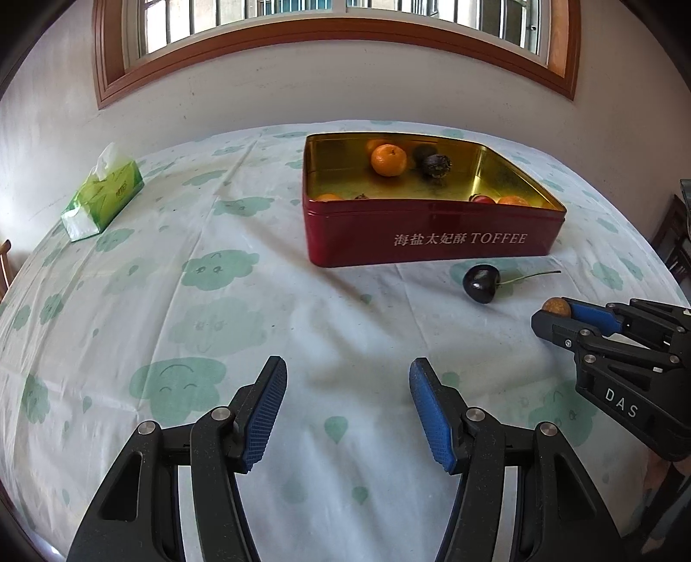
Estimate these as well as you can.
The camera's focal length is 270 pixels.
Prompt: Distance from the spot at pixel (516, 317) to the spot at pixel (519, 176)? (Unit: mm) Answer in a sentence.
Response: Measured in 3D, the distance from the spot at pixel (519, 176) to the spot at pixel (516, 317) is 183 millimetres.

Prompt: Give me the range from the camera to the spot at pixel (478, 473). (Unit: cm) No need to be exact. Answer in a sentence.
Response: The distance from the camera to the spot at pixel (478, 473) is 5 centimetres.

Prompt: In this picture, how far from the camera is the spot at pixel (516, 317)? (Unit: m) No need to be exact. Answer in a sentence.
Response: In camera coordinates, the spot at pixel (516, 317) has a depth of 0.16 metres.

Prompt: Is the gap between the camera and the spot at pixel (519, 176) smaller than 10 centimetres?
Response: No.

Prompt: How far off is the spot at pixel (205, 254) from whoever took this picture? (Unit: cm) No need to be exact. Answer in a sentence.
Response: Relative to the camera, the spot at pixel (205, 254) sits at a depth of 20 centimetres.

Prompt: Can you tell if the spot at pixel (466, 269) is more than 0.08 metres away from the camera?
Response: Yes.

